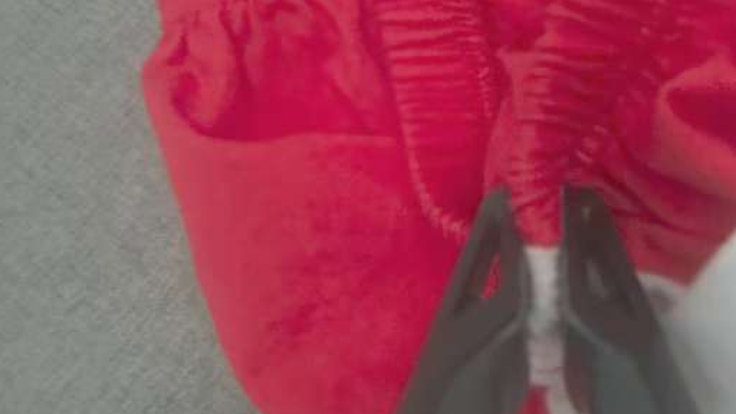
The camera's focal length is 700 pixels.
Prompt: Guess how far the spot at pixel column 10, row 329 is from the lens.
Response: 151 millimeters

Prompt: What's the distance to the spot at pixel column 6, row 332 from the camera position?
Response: 151 millimeters

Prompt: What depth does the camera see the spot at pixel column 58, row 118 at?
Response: 156 millimeters

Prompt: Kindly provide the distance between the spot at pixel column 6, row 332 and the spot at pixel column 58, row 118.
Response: 41 millimeters

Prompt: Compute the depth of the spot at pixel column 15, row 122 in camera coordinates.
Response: 158 millimeters

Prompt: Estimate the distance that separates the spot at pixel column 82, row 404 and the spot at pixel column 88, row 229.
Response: 32 millimeters

